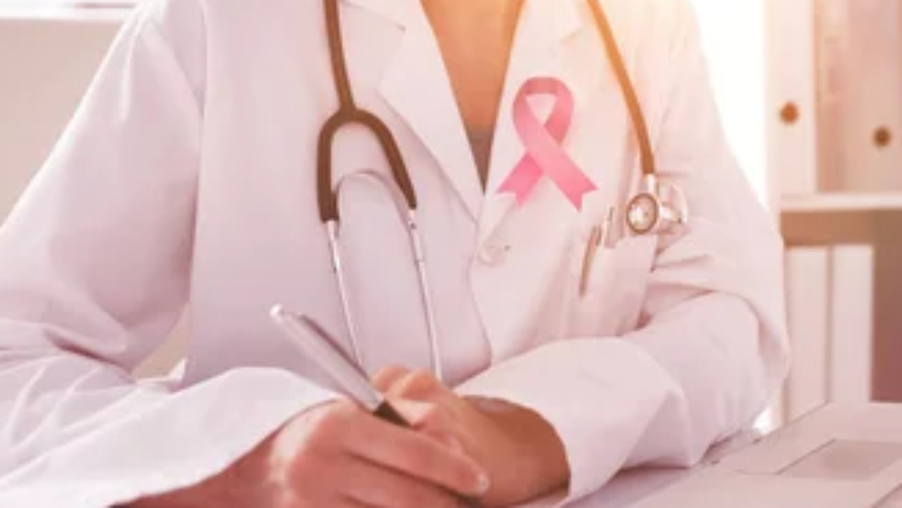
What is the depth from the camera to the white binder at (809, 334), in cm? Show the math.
Edge pixels: (806, 246), (804, 413)
Real size parallel to the image plane ~ 21.7 cm
Size in pixels = sqrt((806 - 804)**2 + (413 - 246)**2) = 167 px
Focal length ~ 1460 px
Distance from the camera = focal length * real size / size in pixels = 1460 * 21.7 / 167 = 189.7 cm
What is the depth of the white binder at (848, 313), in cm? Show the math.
Edge pixels: (853, 245), (850, 401)
Real size parallel to the image plane ~ 20.7 cm
Size in pixels = sqrt((853 - 850)**2 + (401 - 245)**2) = 156 px
Distance from the camera = focal length * real size / size in pixels = 1460 * 20.7 / 156 = 193.7 cm
